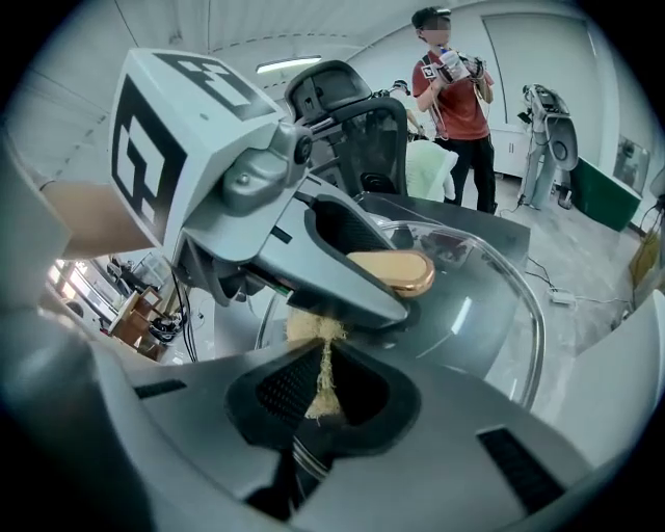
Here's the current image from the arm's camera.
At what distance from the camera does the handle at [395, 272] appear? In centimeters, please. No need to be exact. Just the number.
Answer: 11
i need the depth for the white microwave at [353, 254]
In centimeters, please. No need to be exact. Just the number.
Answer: not in view
